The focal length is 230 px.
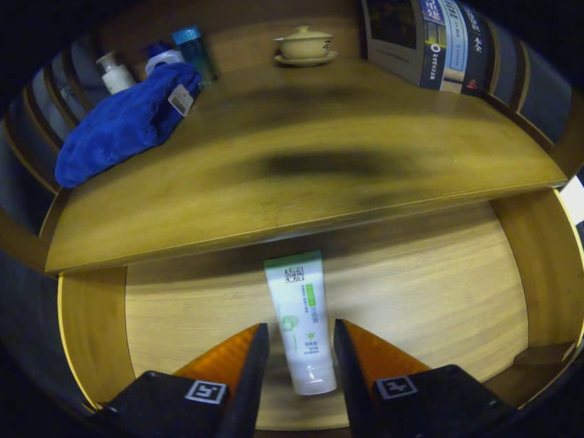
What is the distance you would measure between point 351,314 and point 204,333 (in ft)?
0.513

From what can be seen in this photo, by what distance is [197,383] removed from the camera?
5.8cm

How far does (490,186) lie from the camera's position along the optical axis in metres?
0.111

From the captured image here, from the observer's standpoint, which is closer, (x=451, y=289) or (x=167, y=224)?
(x=167, y=224)

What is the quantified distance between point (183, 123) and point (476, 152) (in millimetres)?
279

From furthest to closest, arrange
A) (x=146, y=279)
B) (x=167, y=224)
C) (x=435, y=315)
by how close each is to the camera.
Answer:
(x=146, y=279) → (x=435, y=315) → (x=167, y=224)

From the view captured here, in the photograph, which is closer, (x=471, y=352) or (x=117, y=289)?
(x=471, y=352)

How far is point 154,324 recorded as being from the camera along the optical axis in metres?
0.212

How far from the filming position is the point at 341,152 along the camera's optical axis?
0.139 m

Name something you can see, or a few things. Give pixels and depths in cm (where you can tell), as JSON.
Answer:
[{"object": "white tube", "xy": [301, 319]}, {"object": "open drawer", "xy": [445, 291], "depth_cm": 17.9}]

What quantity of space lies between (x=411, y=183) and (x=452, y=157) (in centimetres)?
5.1

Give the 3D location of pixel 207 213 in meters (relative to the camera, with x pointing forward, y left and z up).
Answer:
(0.129, 0.050, 0.005)

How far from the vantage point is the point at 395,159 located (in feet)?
0.428

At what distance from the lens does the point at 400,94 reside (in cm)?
18.5

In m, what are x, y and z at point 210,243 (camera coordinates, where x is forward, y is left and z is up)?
(0.121, 0.046, -0.015)

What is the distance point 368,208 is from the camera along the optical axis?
0.115 meters

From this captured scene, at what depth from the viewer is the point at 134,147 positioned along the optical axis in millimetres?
163

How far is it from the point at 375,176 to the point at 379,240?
107mm
